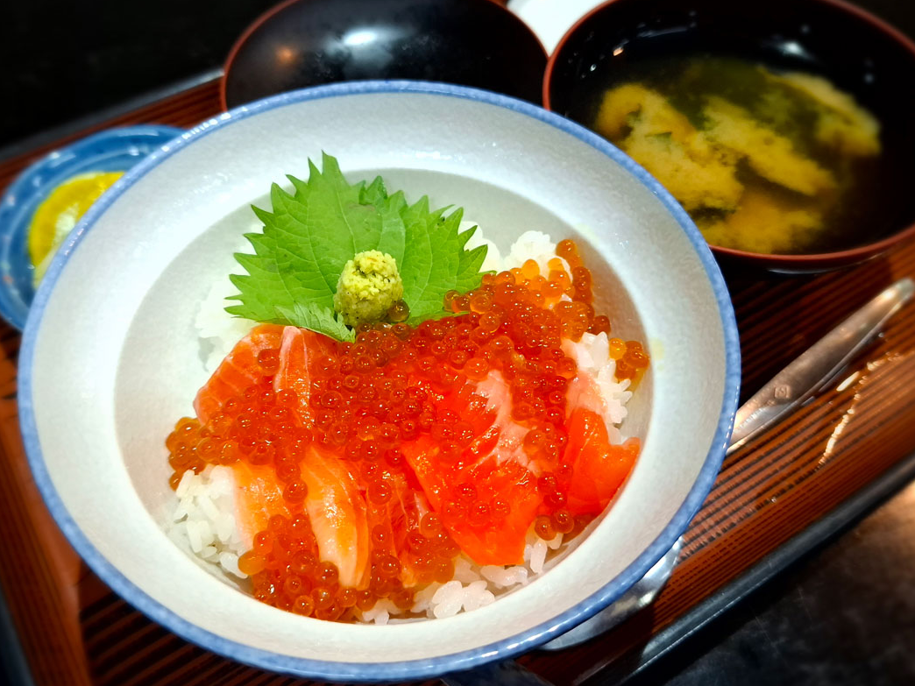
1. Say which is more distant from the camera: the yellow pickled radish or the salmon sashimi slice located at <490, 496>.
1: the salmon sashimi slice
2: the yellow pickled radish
2
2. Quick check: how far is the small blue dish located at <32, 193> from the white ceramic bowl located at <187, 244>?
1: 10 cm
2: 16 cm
1
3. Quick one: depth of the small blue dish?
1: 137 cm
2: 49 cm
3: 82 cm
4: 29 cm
4
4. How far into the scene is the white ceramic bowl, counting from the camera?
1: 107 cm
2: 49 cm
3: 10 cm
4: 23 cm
4
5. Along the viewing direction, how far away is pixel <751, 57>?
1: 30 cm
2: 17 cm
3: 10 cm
1
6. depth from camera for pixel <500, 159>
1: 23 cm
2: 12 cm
1
